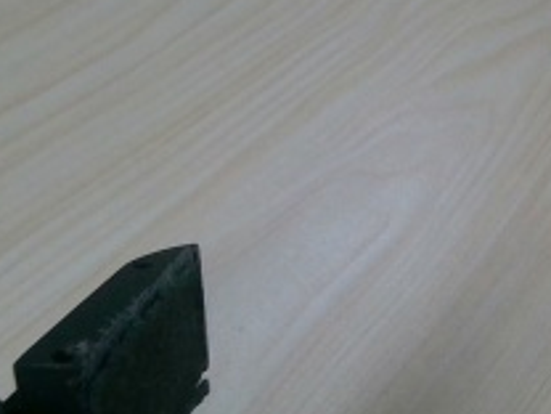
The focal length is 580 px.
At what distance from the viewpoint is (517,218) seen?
0.630ft

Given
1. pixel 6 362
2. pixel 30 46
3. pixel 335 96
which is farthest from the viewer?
pixel 30 46

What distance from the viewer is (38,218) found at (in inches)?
8.29

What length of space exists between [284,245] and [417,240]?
0.045 meters

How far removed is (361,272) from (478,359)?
0.047m

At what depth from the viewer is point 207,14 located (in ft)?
0.854

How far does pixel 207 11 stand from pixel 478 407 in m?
0.195

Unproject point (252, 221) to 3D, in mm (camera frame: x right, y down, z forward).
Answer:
(-7, 5, 202)

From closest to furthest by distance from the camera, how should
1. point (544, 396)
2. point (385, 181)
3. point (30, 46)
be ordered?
point (544, 396)
point (385, 181)
point (30, 46)

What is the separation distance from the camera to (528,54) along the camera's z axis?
0.234m

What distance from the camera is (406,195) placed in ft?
0.662

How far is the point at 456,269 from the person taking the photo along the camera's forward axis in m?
0.184

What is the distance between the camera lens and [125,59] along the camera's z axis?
0.249 metres

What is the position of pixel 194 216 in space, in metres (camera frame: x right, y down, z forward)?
(-0.027, 0.003, 0.205)

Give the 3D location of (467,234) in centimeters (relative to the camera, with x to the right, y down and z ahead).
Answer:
(6.6, 0.9, 19.1)

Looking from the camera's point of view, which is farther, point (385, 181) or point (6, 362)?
point (385, 181)

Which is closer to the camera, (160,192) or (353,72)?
(160,192)

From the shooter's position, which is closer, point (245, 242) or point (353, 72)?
point (245, 242)

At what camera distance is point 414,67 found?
0.234 metres

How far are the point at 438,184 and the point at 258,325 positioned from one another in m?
0.081

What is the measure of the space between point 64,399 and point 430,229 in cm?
14.9

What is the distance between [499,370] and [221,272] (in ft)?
0.308

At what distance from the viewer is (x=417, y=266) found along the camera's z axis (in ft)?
0.611
